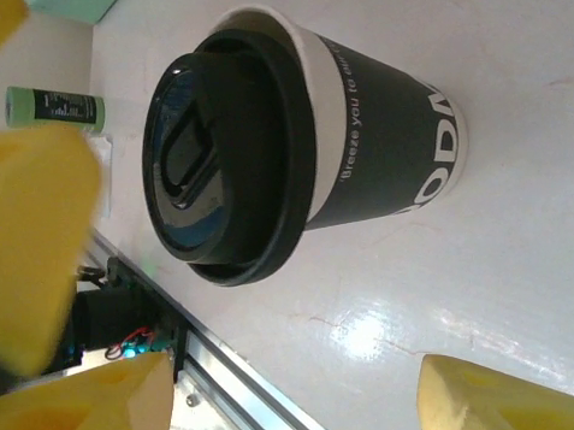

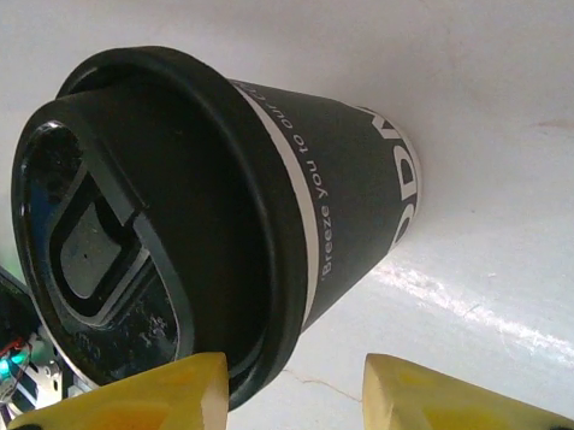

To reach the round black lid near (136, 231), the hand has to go left.
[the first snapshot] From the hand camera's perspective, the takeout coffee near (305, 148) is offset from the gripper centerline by 1 in up.
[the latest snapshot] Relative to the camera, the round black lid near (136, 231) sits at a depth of 3 in.
